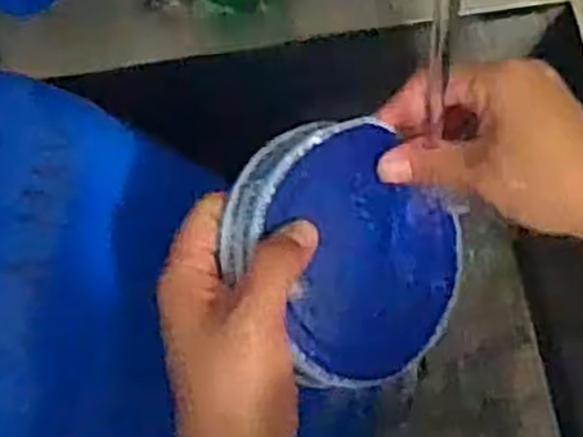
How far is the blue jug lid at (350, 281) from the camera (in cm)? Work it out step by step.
Endpoints: (338, 121), (338, 388)
Physical span ≈ 12.4 cm
Apparent span = 388 - 121 = 267 px
Focal length ≈ 920 px
Depth = focal length * physical span / apparent span = 920 * 12.4 / 267 = 42.7 cm
